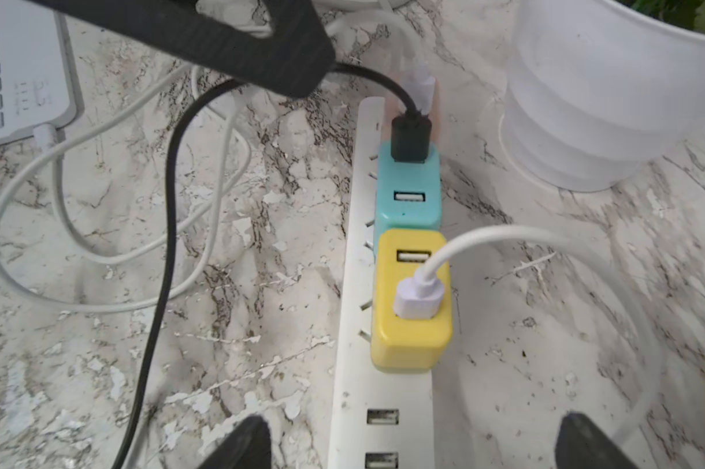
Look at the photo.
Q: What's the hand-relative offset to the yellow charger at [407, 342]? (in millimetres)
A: 0 to the right, 0 up, 31 forward
